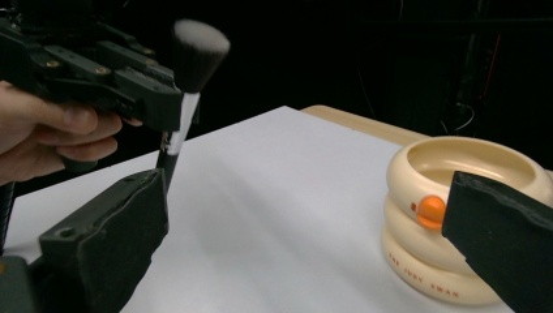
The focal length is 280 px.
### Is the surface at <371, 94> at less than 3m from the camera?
Yes.

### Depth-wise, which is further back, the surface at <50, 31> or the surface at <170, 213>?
The surface at <170, 213>.

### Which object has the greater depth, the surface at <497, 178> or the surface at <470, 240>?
The surface at <497, 178>.

